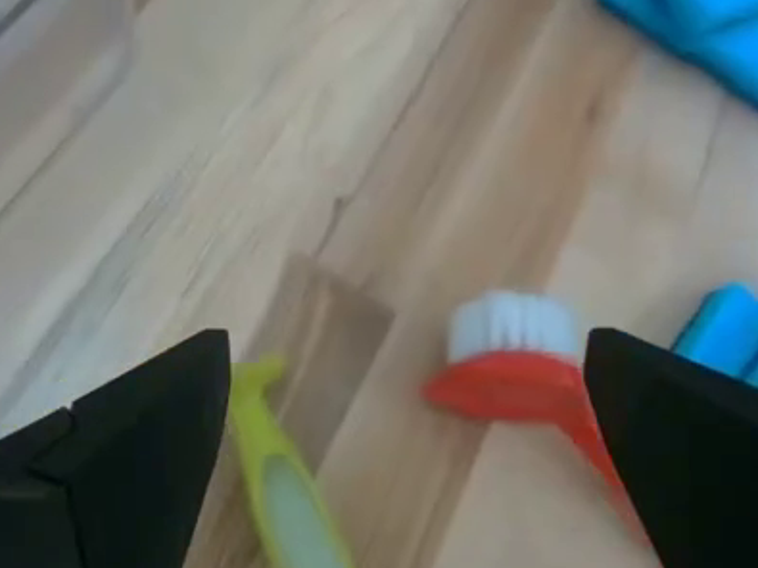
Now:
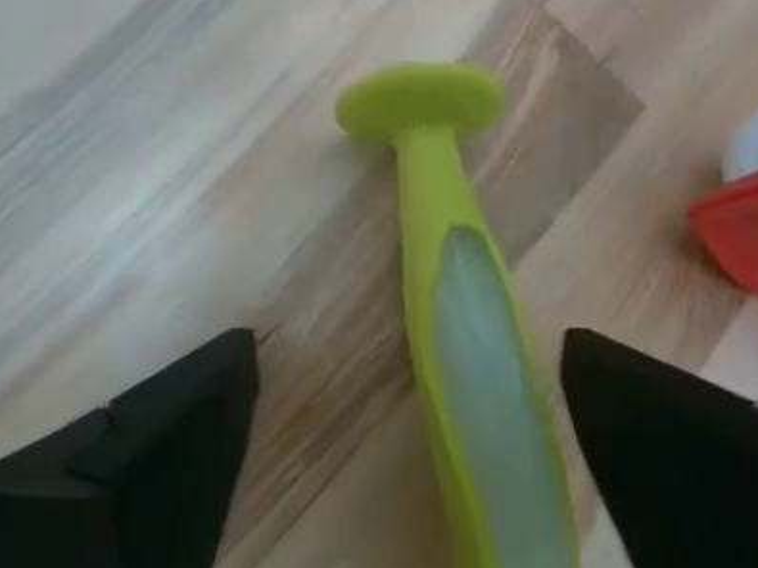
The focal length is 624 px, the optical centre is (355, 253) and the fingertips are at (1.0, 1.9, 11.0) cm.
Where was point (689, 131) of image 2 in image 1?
[429, 316]
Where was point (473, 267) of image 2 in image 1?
[286, 477]
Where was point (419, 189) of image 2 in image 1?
[250, 433]
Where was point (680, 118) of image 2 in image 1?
[419, 312]
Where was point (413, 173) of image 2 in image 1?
[240, 426]
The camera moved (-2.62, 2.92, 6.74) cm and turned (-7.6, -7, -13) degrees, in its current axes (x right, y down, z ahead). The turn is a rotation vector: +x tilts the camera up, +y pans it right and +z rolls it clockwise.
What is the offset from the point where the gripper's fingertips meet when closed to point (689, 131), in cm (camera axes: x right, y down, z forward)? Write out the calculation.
In image 1: (429, 316)
Lens distortion: small
With the camera's turn undone = (429, 316) rotated by (7.6, 7, 13) degrees = (500, 258)
Disparity in x = 500 - 689 = -189 px
Pixels from centre = 500 - 355 = 145 px
Depth = (focal length × move right - pixels from centre × move ahead) / disparity = (624 × (-2.62) - 145 × 6.74) / (-189) = (-1634.88 - 977.3) / (-189) = -2612.18 / (-189) = 13.8 cm
Right of the camera = (x - centre x) × depth / focal length = (689 - 355) × 13.8 / 624 = 7.4 cm
Down from the camera = (y - centre y) × depth / focal length = (131 - 253) × 13.8 / 624 = -2.7 cm
Offset = (right, down, depth) - fingertips = (7.4, -2.7, 13.8) - (1.0, 1.9, 11.0) = (6.4, -4.6, 2.8) cm
Is that point where the fingertips would close? no
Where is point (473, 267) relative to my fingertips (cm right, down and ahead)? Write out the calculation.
In image 1: (286, 477)
Lens distortion: small
With the camera's turn undone = (286, 477) rotated by (7.6, 7, 13) degrees = (326, 375)
Disparity in x = 326 - 473 = -147 px
Pixels from centre = 326 - 355 = -29 px
Depth = (focal length × move right - pixels from centre × move ahead) / disparity = (624 × (-2.62) - (-29) × 6.74) / (-147) = (-1634.88 - (-195.46)) / (-147) = -1439.42 / (-147) = 9.8 cm
Right of the camera = (x - centre x) × depth / focal length = (473 - 355) × 9.8 / 624 = 1.9 cm
Down from the camera = (y - centre y) × depth / focal length = (267 - 253) × 9.8 / 624 = 0.2 cm
Offset = (right, down, depth) - fingertips = (1.9, 0.2, 9.8) - (1.0, 1.9, 11.0) = (0.9, -1.7, -1.2) cm
Is that point where the fingertips would close? no
